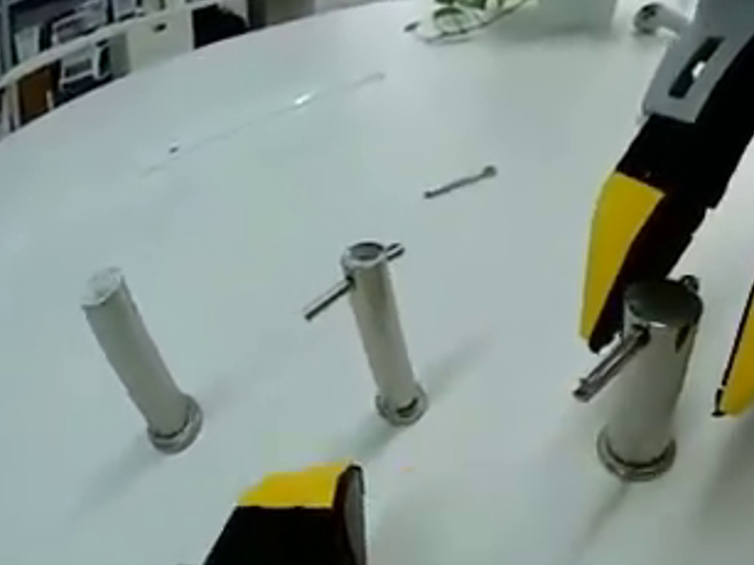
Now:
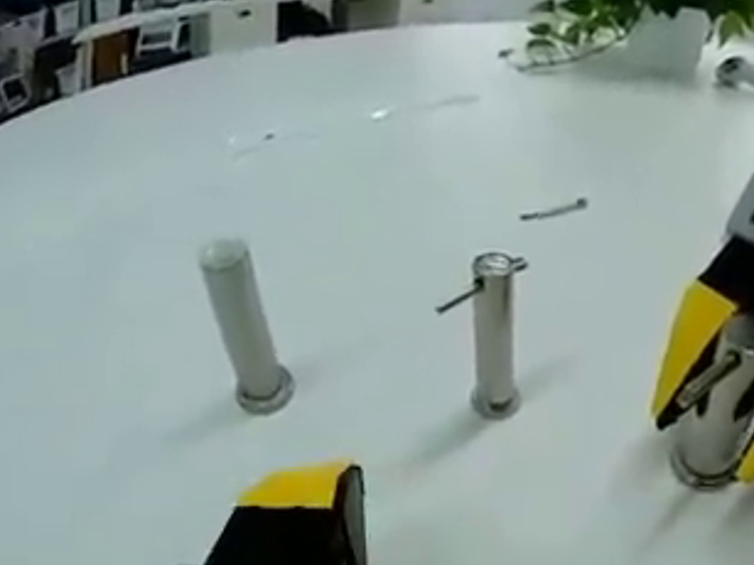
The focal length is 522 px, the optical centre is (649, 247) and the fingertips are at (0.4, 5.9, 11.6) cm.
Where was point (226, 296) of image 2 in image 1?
[111, 333]
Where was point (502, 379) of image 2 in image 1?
[400, 380]
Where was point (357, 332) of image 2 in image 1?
[258, 347]
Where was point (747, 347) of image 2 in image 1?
[655, 320]
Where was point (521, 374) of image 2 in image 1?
[422, 371]
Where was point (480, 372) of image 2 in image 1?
[376, 375]
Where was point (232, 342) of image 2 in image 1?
[128, 380]
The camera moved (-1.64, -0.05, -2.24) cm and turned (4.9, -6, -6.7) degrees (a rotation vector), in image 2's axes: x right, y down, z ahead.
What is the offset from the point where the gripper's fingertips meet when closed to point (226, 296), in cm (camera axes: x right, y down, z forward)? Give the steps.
In image 1: (111, 333)
Lens distortion: too large to triangulate
Depth by eye ≈ 12.7 cm
Right of the camera ≈ -13.7 cm
Down from the camera ≈ 1.6 cm
From the fingertips = (right, down, depth) - fingertips = (-13.7, 1.6, 12.7) - (0.4, 5.9, 11.6) = (-14.1, -4.3, 1.1) cm
Between the fingers? no
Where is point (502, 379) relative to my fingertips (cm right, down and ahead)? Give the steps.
In image 1: (400, 380)
Lens distortion: too large to triangulate
Depth by eye ≈ 17.6 cm
Right of the camera ≈ -5.2 cm
Down from the camera ≈ 4.7 cm
From the fingertips = (right, down, depth) - fingertips = (-5.2, 4.7, 17.6) - (0.4, 5.9, 11.6) = (-5.6, -1.2, 6.0) cm
Between the fingers? no
